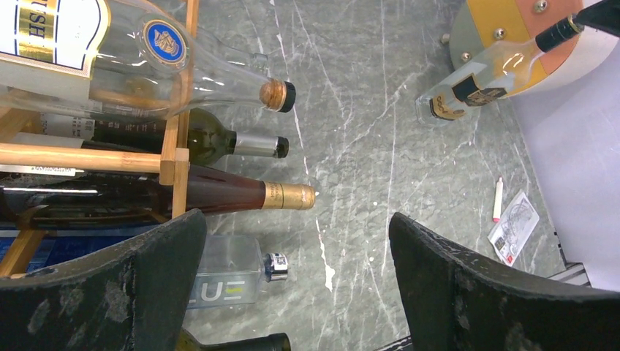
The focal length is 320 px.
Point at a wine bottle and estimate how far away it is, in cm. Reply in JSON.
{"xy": [496, 73], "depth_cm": 49.5}
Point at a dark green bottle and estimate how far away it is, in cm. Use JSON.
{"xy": [213, 142], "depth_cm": 36.7}
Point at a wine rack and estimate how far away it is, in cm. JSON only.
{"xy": [169, 164], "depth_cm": 20.6}
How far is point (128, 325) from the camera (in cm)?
8.2
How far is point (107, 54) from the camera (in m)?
0.184
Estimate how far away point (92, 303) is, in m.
0.067
